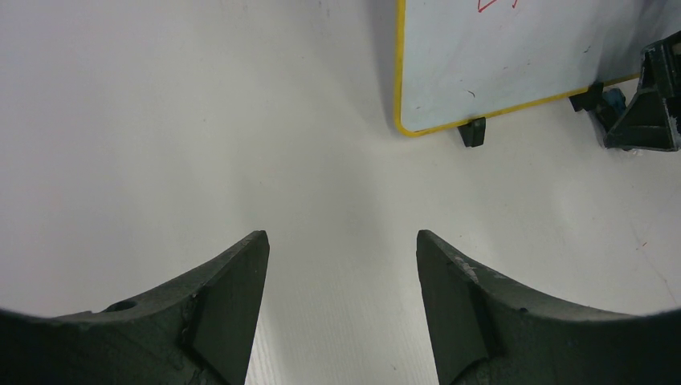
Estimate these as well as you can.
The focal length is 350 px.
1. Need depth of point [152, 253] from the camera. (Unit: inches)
It's 11.9 inches away.
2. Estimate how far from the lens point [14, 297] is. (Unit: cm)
About 27.8 centimeters.
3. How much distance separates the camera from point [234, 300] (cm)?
Somewhere near 10.4 centimeters.
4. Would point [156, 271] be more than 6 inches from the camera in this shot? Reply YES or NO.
YES
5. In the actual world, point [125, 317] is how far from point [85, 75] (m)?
Estimated: 0.362 meters.
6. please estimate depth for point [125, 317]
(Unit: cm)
Maybe 6.2 centimeters.
